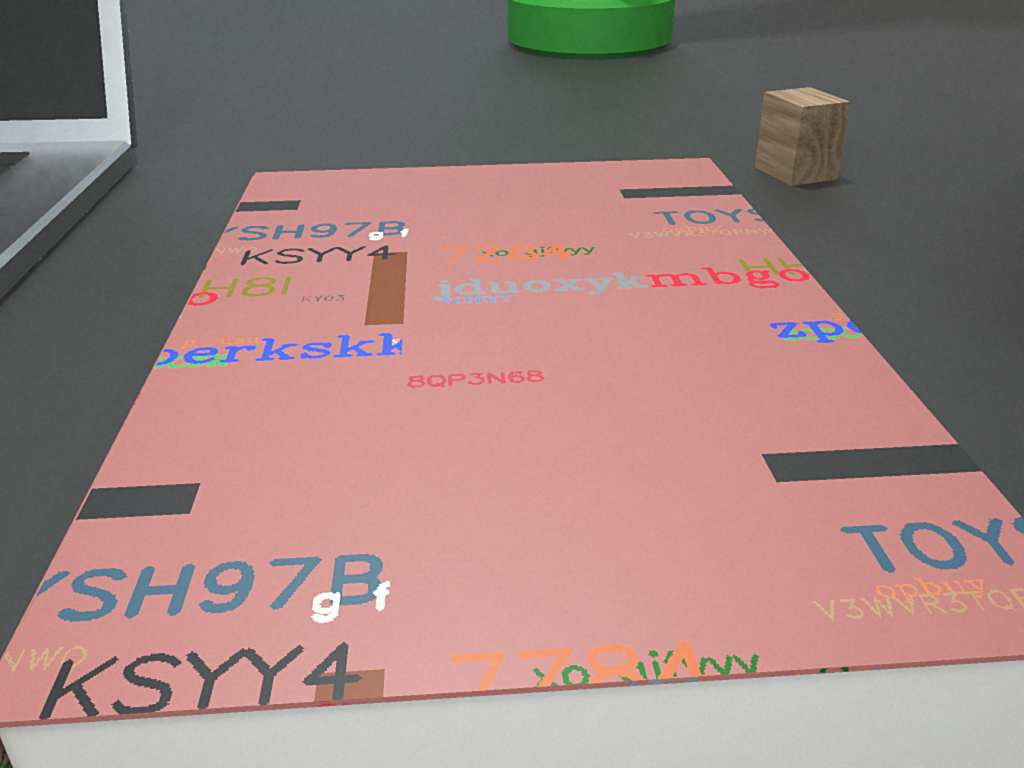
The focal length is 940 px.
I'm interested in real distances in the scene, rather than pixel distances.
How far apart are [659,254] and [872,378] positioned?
0.236 feet

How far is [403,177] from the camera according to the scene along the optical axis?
0.296 metres

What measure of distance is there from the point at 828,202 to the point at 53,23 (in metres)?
0.330

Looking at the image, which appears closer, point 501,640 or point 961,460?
point 501,640

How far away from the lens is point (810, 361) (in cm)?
19.0

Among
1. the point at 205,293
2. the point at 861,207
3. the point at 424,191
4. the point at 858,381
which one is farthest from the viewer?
the point at 861,207

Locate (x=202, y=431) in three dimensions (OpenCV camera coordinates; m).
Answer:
(-0.056, 0.009, 0.170)

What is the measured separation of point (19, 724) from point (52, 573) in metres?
0.028

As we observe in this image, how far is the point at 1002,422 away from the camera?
0.229m

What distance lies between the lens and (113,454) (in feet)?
0.537

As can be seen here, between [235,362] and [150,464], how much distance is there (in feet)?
0.120

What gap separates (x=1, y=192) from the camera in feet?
1.143

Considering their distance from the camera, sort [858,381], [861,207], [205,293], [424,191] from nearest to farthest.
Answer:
[858,381] → [205,293] → [424,191] → [861,207]

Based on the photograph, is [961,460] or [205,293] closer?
[961,460]

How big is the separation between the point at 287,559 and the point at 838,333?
0.412 ft

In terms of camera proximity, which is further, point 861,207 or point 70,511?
point 861,207

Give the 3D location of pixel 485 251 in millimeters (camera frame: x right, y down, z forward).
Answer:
(-7, -34, 242)

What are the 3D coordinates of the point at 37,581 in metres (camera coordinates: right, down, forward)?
(-0.092, 0.038, 0.183)

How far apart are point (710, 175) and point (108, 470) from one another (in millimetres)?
204

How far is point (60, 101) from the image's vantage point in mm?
403

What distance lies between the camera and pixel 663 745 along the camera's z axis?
129 mm

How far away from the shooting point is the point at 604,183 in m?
0.289

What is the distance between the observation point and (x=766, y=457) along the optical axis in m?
0.161
